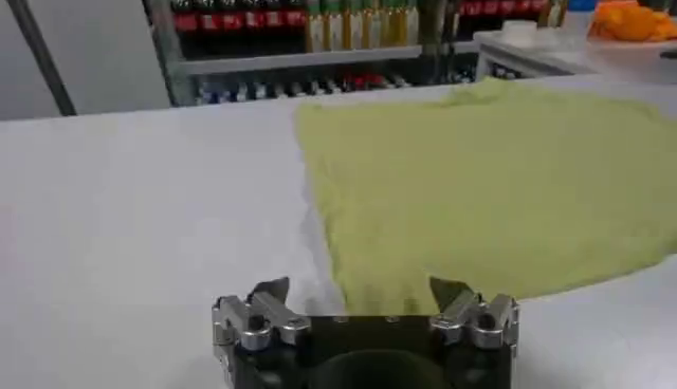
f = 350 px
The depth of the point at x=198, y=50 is 119.0 centimetres.
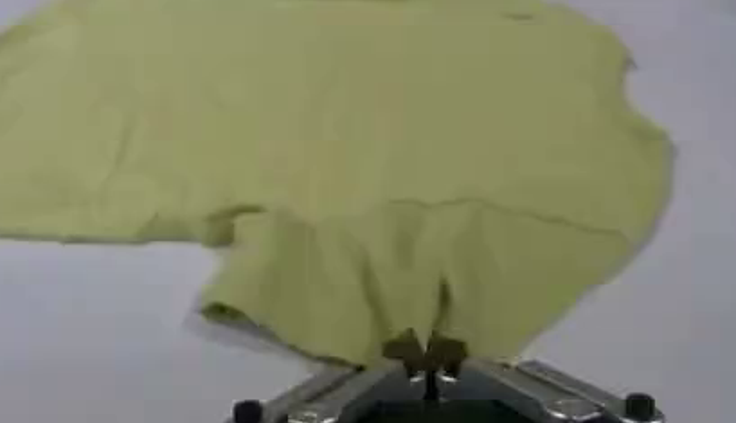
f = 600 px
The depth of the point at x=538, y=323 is 25.5 centimetres.
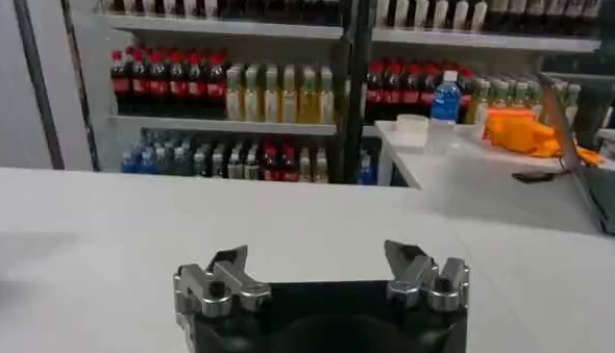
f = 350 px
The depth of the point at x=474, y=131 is 107.3 centimetres.
